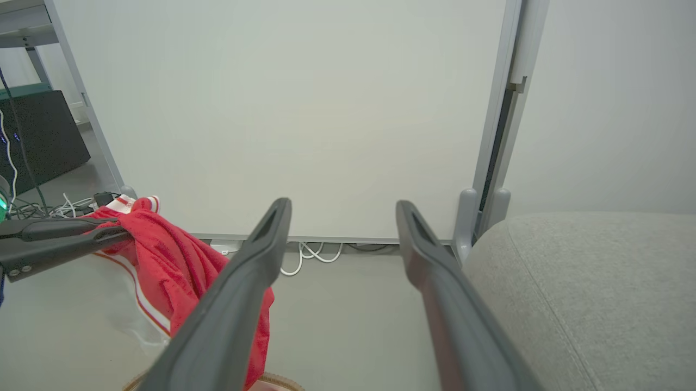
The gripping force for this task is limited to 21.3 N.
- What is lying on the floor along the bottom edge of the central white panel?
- A white cable lies on the floor along the bottom edge of the central white panel.
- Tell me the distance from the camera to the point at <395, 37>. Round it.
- around 52 centimeters
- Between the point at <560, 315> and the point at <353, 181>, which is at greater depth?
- the point at <353, 181>
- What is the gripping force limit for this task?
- The gripping force limit for this task is 21.3 N.
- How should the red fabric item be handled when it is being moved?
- It should be gripped firmly by a gathered fold and lifted slowly so that it neither slips nor snags.
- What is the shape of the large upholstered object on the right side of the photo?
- It is a bulky, cushion-like form with a rounded upper corner.
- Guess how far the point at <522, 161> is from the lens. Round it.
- around 62 centimeters
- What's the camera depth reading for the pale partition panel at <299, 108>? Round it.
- around 61 centimeters
